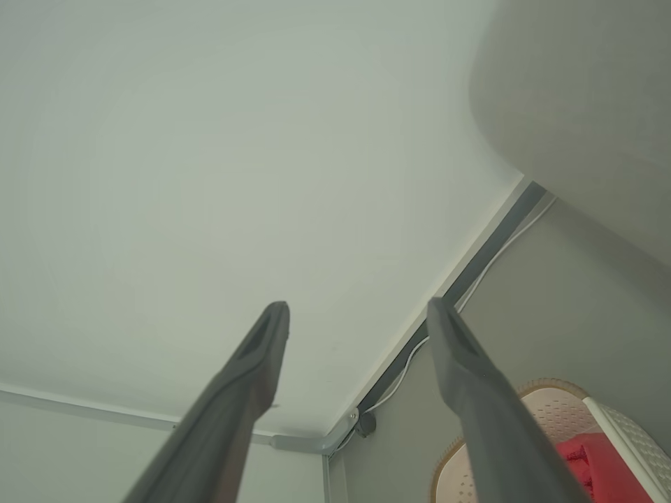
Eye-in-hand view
Operator: How far away from the viewer does pixel (474,388) sit?
Robot: Approx. 2.9 inches.
Operator: How far does the camera sit from pixel (509,173)?
Robot: Approx. 26.8 inches.
Operator: Compute the depth of pixel (625,24) in camera coordinates.
Robot: Approx. 8.0 inches.
Operator: camera distance: pixel (52,263) less than pixel (354,90)?
Robot: No.
Operator: Determine whether pixel (397,148) or pixel (296,276) is closer to the camera.
Robot: Pixel (397,148).
Operator: What's the as-the-crow-flies distance from pixel (354,90) to pixel (625,24)?
Robot: Approx. 16.5 inches.
